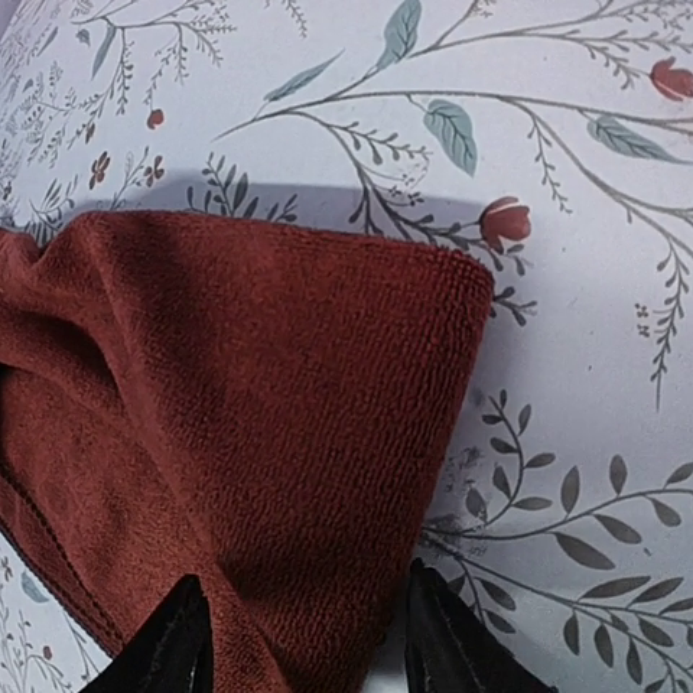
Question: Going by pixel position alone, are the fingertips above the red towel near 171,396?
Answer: no

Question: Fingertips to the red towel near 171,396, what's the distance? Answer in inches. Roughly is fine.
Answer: 2

